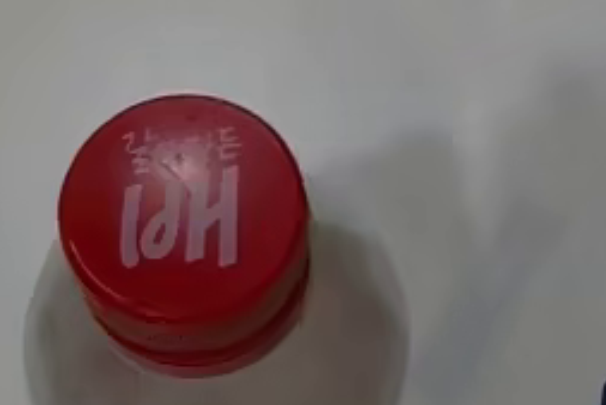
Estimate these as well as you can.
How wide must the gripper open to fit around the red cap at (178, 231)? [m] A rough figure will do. 0.03 metres
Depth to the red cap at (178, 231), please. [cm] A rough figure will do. 11 centimetres
